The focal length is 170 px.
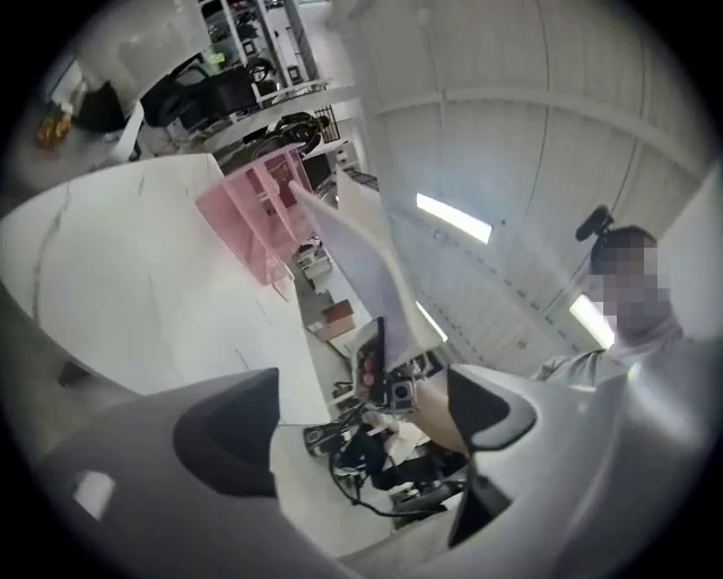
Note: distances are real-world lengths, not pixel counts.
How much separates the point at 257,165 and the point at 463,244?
9.016 ft

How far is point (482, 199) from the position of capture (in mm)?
1677

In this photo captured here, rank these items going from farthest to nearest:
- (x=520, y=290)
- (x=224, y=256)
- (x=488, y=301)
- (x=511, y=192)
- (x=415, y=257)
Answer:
1. (x=415, y=257)
2. (x=488, y=301)
3. (x=520, y=290)
4. (x=511, y=192)
5. (x=224, y=256)

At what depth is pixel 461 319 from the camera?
3.285m

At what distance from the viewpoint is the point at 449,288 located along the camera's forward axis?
328.0cm

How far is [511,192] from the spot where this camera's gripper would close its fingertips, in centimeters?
219.2

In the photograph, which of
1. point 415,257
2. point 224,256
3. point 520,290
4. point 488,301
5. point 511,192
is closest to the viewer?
point 224,256

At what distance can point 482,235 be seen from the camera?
151.8 centimetres

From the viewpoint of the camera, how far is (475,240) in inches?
83.36

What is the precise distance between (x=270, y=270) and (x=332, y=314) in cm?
317.7

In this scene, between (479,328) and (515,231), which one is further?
(479,328)

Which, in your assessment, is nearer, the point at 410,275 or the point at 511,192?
the point at 511,192

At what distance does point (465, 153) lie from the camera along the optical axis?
1.515m

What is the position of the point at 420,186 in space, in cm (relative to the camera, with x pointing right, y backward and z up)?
(94.2, -257.2, 173.5)

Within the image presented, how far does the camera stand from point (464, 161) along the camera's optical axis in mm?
1597

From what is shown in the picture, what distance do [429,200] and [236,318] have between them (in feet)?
7.731

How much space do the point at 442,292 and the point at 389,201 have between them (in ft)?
7.584

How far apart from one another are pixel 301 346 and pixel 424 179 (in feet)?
9.695

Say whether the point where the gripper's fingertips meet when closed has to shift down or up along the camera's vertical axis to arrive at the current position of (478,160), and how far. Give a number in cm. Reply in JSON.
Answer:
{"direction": "up", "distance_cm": 149.4}

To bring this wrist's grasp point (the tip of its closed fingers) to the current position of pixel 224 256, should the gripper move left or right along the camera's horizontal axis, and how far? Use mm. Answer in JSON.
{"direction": "left", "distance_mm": 354}

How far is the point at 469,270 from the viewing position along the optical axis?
222.1 centimetres

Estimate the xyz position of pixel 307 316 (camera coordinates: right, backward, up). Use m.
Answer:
(-1.163, -3.322, -0.570)

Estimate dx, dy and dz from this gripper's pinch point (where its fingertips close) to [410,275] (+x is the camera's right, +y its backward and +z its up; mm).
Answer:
(1129, -4077, 371)

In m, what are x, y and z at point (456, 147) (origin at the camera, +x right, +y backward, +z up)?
(1.111, -1.570, 1.706)

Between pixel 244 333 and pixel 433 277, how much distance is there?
3.794m

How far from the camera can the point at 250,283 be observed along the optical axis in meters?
0.424

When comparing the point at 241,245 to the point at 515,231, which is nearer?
the point at 241,245
